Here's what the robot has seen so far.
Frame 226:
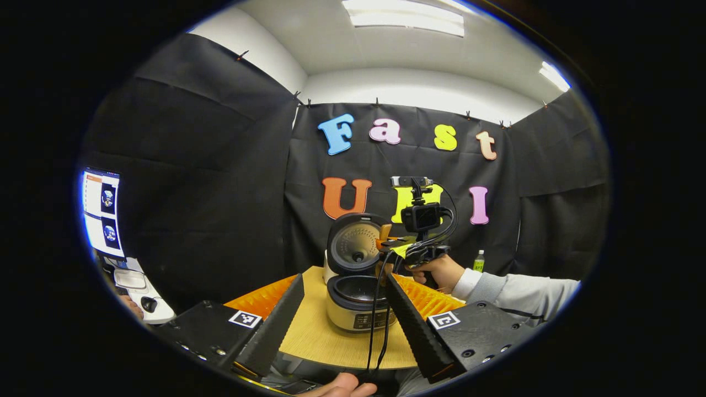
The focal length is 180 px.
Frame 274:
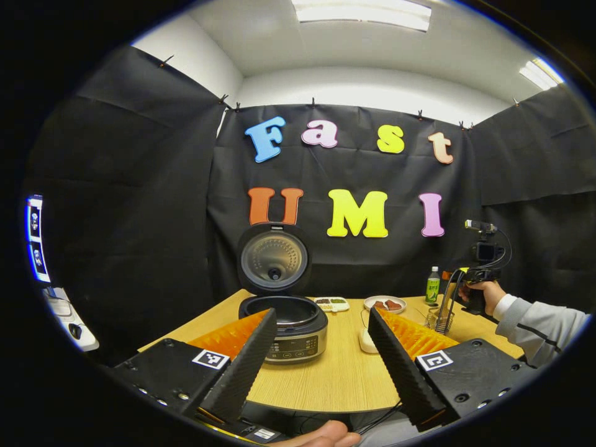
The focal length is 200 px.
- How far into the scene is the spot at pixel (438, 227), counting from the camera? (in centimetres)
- roughly 89.6 centimeters
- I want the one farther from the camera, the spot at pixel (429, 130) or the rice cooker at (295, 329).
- the spot at pixel (429, 130)
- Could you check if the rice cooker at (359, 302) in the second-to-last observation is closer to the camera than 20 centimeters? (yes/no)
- no
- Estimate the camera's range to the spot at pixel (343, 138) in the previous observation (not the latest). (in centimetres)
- roughly 115.1 centimeters
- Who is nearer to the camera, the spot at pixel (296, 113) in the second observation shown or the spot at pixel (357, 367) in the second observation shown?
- the spot at pixel (357, 367) in the second observation shown
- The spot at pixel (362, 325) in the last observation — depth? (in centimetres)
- roughly 61.2 centimeters
